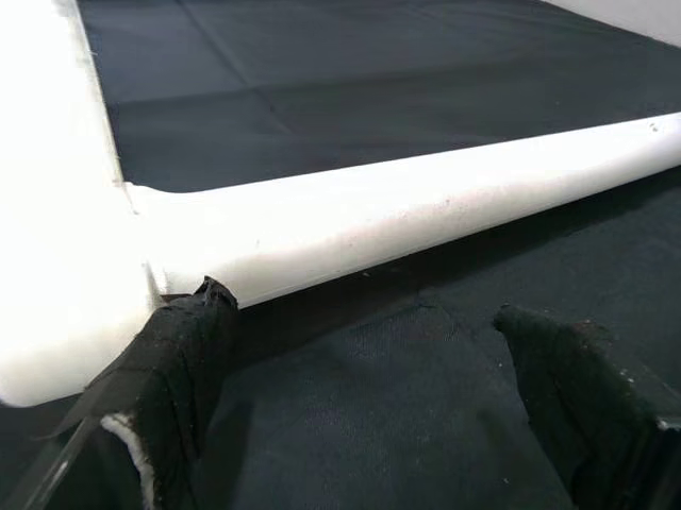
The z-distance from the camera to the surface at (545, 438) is 8.5 cm.
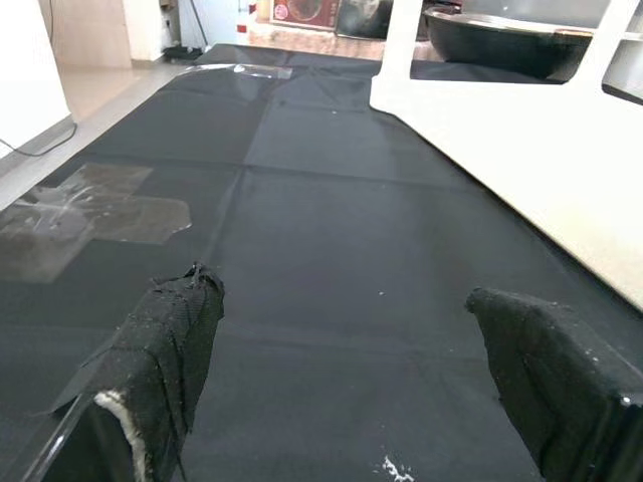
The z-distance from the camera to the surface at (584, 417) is 6.4 cm.
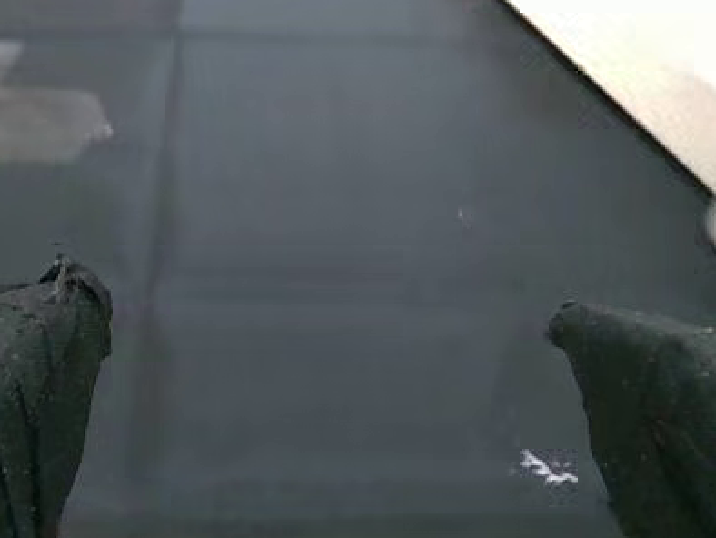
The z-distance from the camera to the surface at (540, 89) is 38.8 cm.
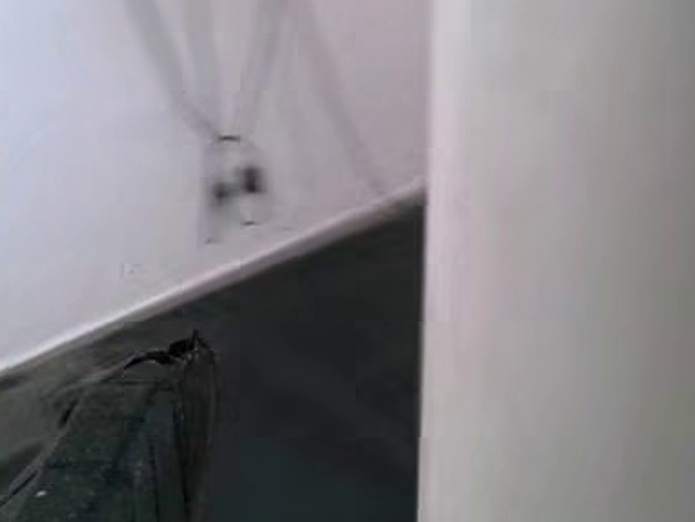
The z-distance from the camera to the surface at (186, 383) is 9.2 cm.
